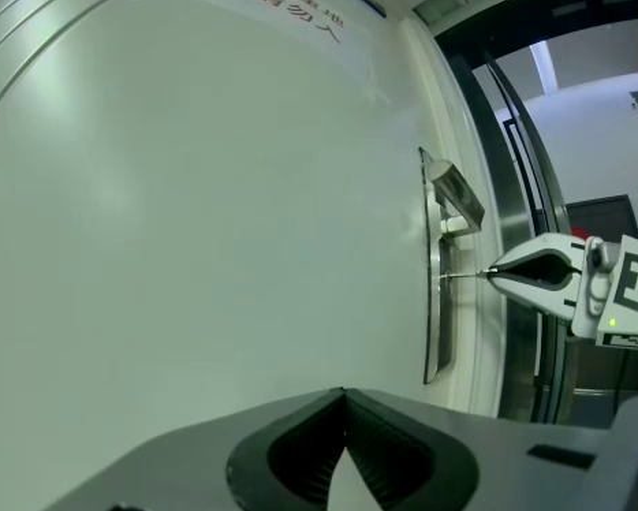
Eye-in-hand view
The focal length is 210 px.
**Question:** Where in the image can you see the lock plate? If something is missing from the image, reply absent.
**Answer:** (432, 331)

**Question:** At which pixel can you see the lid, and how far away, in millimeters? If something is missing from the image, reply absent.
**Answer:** absent

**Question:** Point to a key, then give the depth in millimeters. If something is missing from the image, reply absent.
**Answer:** (465, 273), 268 mm

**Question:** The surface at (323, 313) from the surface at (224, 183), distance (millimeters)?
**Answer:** about 111 mm

